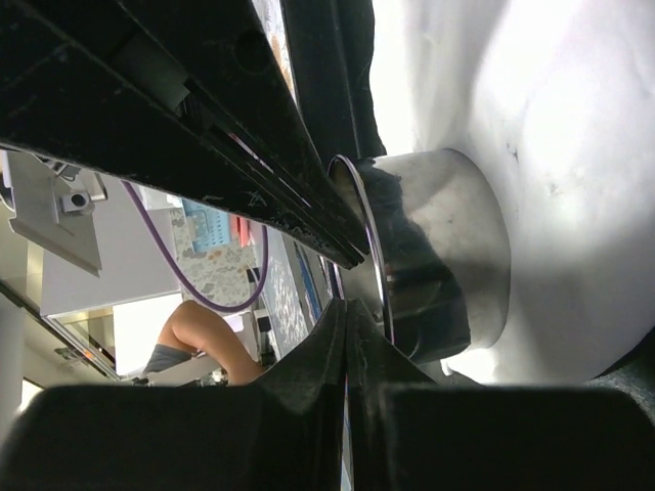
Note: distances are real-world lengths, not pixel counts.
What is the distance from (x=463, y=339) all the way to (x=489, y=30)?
0.08 metres

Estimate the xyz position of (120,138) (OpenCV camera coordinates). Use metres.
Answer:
(-0.039, -0.020, 0.085)

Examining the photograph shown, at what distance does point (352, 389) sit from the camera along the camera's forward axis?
0.07 m

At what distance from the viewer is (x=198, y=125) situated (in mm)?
96

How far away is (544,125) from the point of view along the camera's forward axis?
0.08 meters

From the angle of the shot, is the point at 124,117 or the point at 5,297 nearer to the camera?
the point at 124,117

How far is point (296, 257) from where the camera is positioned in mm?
436

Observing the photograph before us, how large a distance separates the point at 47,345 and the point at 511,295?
543.7 cm

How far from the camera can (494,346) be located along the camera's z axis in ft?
0.41

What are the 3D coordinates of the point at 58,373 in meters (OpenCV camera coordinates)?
(-2.844, 1.363, 4.783)

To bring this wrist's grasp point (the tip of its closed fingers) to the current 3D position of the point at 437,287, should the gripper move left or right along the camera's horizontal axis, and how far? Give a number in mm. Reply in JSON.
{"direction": "right", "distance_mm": 21}

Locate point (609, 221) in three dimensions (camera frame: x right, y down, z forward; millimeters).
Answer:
(48, -4, 73)

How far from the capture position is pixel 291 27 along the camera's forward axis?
0.745 feet

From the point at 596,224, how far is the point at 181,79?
0.267ft

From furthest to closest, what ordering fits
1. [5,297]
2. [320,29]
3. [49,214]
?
1. [5,297]
2. [49,214]
3. [320,29]

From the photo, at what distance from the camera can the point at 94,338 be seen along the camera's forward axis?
4.37 meters

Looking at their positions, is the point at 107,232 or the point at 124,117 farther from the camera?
the point at 107,232

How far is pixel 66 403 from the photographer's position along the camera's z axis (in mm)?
34

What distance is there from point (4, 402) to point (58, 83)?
15.999ft

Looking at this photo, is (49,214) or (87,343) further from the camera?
(87,343)

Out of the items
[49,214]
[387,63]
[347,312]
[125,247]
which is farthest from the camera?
[125,247]

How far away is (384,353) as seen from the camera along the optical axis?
0.303ft

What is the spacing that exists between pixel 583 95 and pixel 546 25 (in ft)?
0.05

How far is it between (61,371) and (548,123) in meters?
5.68

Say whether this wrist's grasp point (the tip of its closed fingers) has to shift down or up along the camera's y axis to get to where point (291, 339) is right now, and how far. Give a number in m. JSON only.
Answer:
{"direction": "down", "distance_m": 0.106}

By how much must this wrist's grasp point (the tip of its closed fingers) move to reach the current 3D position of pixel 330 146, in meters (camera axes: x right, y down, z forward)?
(-0.005, -0.071, 0.082)

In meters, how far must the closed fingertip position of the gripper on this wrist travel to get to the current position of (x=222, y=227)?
0.82
